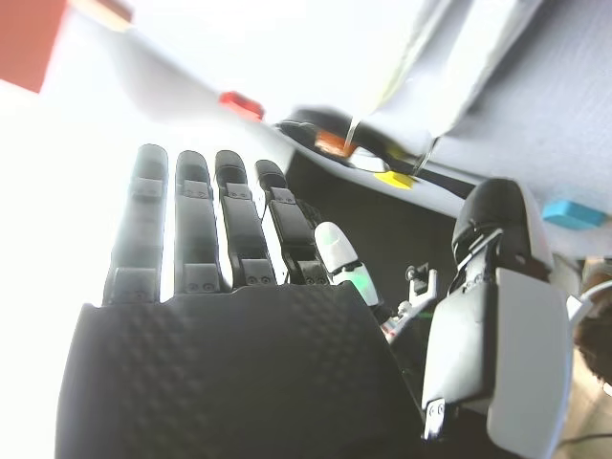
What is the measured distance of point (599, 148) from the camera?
0.180 m

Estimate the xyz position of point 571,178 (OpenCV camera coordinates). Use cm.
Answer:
(21.3, -5.5, 23.5)

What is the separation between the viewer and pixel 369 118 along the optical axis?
0.293m

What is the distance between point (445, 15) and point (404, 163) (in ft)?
0.830

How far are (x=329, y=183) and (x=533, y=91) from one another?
2.291 ft

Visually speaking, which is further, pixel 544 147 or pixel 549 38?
pixel 544 147

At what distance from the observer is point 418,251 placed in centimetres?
73.1

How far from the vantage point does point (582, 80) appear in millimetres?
134

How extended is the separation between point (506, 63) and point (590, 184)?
0.516ft

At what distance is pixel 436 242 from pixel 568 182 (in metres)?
0.483

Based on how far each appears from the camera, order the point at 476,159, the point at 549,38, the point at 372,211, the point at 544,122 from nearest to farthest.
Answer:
1. the point at 549,38
2. the point at 544,122
3. the point at 476,159
4. the point at 372,211

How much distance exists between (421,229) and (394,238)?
2.63 inches

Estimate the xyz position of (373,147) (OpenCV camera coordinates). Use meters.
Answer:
(0.077, -0.116, 0.357)

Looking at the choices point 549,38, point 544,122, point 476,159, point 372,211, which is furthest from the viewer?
point 372,211

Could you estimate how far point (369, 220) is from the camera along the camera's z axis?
790 mm

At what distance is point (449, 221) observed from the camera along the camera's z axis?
710mm

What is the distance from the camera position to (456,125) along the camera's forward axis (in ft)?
0.763

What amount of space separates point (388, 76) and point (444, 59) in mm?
47

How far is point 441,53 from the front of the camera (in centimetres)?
15.9

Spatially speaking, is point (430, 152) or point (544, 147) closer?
point (544, 147)

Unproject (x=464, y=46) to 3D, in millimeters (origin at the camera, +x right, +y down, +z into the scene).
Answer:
(78, -99, 145)

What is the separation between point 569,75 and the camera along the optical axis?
134 mm
